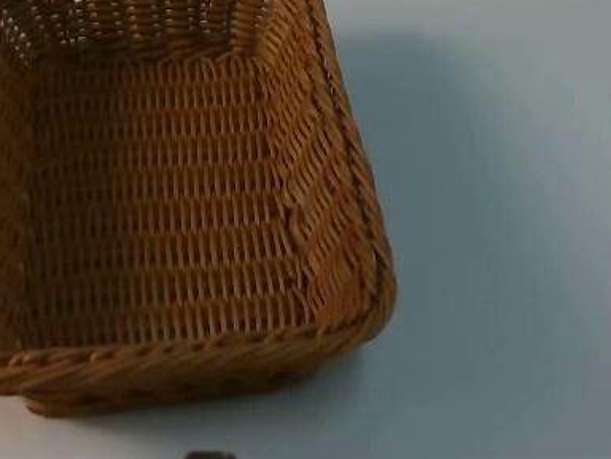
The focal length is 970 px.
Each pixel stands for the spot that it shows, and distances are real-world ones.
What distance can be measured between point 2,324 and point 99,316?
0.158ft

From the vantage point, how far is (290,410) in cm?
44.2

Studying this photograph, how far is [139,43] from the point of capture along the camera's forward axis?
591mm

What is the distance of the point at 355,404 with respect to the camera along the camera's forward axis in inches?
17.57

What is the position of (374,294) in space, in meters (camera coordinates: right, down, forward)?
(0.029, 0.027, 0.407)

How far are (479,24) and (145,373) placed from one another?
0.37 m

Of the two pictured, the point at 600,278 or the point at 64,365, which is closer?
the point at 64,365

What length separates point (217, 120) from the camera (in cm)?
56.6

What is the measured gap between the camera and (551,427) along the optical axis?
17.40 inches

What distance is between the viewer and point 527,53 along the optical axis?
628 millimetres

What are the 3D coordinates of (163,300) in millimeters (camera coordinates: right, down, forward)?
(-70, 35, 476)

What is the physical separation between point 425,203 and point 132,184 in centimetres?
16.1

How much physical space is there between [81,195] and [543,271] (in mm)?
247

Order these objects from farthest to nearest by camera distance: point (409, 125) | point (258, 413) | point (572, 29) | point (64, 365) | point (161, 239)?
point (572, 29) → point (409, 125) → point (161, 239) → point (258, 413) → point (64, 365)

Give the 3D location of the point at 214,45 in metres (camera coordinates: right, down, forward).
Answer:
(-0.056, -0.113, 0.599)

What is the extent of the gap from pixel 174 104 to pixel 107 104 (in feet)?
0.13

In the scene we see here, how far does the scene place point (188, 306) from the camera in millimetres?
474

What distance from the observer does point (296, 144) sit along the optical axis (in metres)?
0.53

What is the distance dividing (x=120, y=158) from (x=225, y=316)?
126mm

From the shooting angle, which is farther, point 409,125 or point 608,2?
point 608,2

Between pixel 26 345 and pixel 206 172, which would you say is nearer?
pixel 26 345

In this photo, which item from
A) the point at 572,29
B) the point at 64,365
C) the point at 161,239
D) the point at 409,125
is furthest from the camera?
the point at 572,29

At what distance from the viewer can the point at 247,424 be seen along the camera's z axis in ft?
1.43
